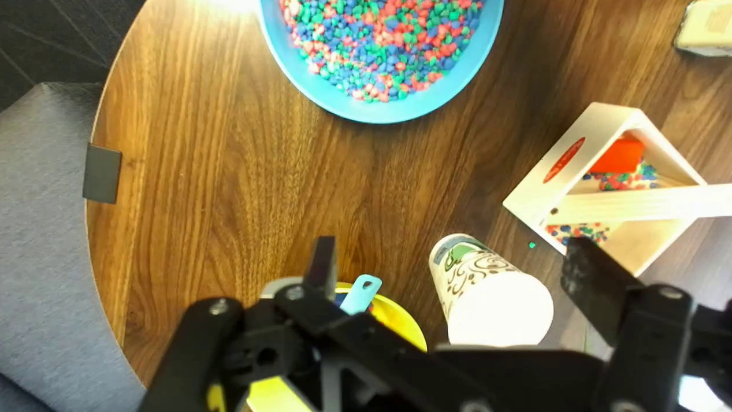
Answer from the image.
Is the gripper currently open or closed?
The gripper is open, with its two black fingers spread apart.
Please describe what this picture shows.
The picture shows a black gripper above a wooden table that holds a blue bowl of small colourful pieces, a patterned paper cup, a yellow container and a wooden carrier with a handle.
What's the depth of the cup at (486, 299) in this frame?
around 13.1 inches
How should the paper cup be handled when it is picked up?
It should be gripped gently around its side so that it is not crushed.
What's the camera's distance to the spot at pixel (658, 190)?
around 15.4 inches
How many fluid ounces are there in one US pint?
16 US fluid ounces.
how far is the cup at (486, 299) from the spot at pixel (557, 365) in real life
around 10.0 inches
